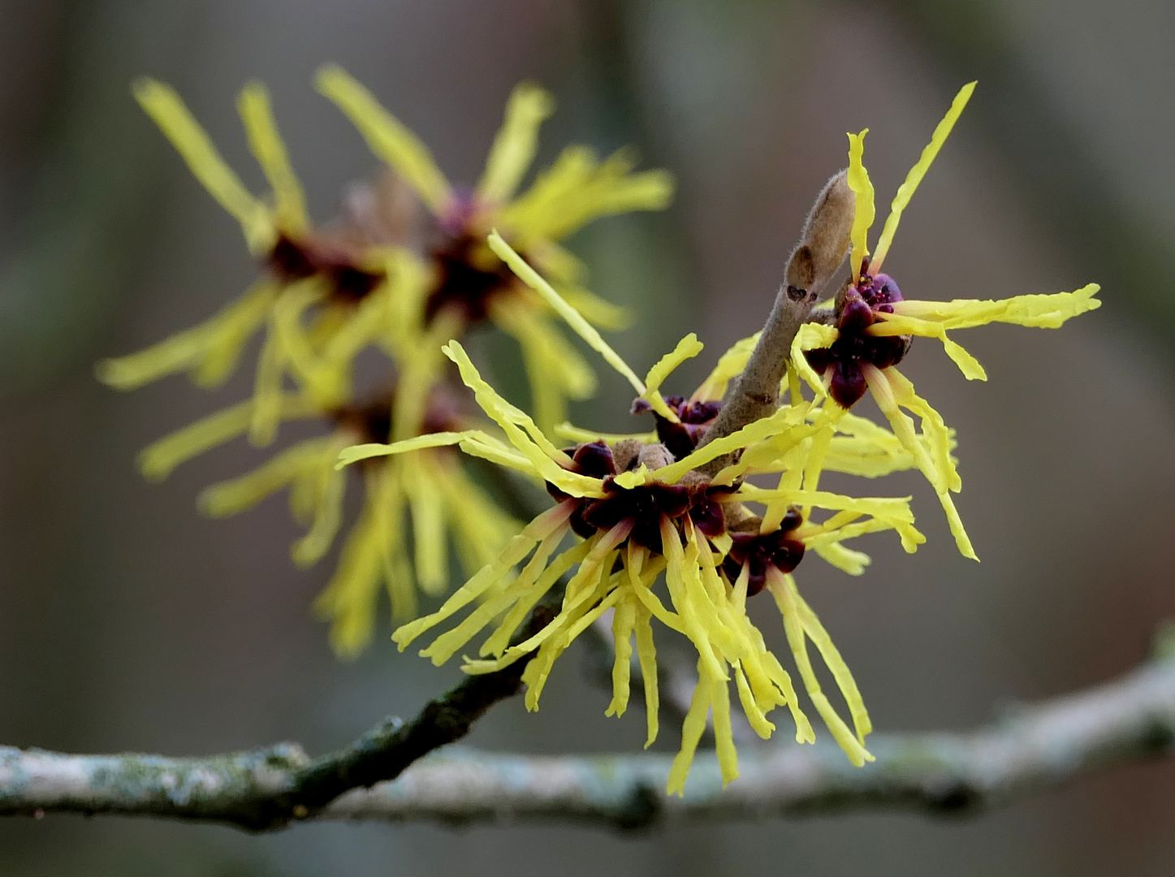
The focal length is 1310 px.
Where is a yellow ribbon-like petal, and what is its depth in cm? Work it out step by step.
Pixel: (919, 174)
Edge pixels: (870, 268), (969, 83)
Size in the image = sqrt((969 - 870)^2 + (268 - 83)^2) = 210 px
Actual size ≈ 1.6 cm
Depth = focal length * actual size / size in the image = 1310 * 1.6 / 210 = 10.0 cm
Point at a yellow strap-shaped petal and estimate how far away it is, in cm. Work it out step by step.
Pixel: (1004, 309)
Edge pixels: (896, 314), (1099, 304)
Size in the image = sqrt((1099 - 896)^2 + (314 - 304)^2) = 203 px
Actual size ≈ 1.5 cm
Depth = focal length * actual size / size in the image = 1310 * 1.5 / 203 = 9.7 cm
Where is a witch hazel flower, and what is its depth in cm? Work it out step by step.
Pixel: (650, 546)
Edge pixels: (359, 447), (866, 714)
Size in the image = sqrt((866 - 359)^2 + (714 - 447)^2) = 573 px
Actual size ≈ 4.6 cm
Depth = focal length * actual size / size in the image = 1310 * 4.6 / 573 = 10.5 cm
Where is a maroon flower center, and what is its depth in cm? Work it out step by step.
Pixel: (641, 501)
Edge pixels: (549, 485), (725, 520)
Size in the image = sqrt((725 - 549)^2 + (520 - 485)^2) = 179 px
Actual size ≈ 1.5 cm
Depth = focal length * actual size / size in the image = 1310 * 1.5 / 179 = 11.0 cm
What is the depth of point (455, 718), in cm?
10.6
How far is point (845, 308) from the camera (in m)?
0.103
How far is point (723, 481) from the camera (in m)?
0.106
